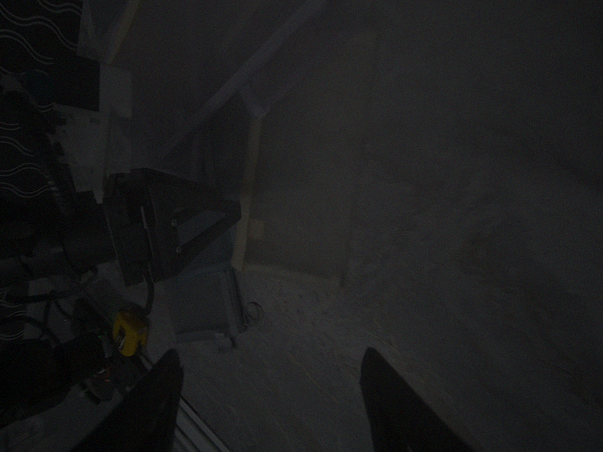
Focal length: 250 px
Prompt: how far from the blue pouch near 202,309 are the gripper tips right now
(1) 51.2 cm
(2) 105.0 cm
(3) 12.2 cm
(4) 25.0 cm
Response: 4

